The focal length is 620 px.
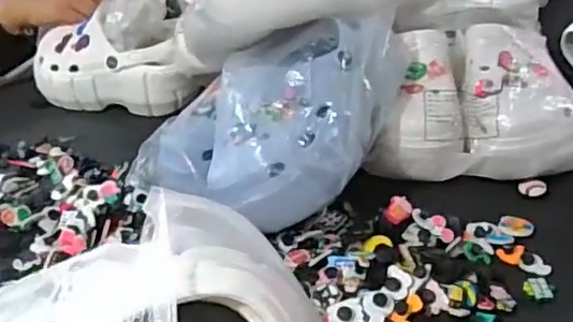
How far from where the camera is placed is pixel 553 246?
0.55 metres

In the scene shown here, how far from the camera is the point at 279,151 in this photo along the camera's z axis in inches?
21.05

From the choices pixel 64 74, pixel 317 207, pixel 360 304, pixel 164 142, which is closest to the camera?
pixel 360 304

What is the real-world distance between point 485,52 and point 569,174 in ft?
0.51

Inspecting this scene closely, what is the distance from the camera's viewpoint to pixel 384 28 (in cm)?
62.6

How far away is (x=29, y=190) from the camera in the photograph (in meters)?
0.69

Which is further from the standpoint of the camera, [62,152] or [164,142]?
[62,152]

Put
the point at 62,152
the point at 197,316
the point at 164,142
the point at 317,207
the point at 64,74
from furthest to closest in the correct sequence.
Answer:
the point at 64,74 > the point at 62,152 > the point at 164,142 > the point at 317,207 > the point at 197,316

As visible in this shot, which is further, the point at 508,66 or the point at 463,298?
the point at 508,66

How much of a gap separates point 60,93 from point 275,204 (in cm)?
46.6

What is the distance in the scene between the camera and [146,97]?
809mm

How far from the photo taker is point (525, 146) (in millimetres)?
593

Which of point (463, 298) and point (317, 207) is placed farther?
point (317, 207)

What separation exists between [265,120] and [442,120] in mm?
183

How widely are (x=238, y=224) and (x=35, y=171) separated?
0.52m

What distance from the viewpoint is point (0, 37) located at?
0.90 metres

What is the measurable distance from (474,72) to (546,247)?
0.20m

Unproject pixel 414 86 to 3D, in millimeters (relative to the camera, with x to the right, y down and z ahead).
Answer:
(133, -77, 644)

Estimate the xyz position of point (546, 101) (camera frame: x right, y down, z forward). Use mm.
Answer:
(253, -58, 600)

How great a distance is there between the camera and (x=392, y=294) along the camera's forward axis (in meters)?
0.49

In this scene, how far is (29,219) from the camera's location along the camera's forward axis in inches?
25.25

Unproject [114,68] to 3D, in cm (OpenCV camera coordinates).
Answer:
(-22.1, -11.8, 81.2)

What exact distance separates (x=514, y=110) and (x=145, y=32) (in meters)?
0.47
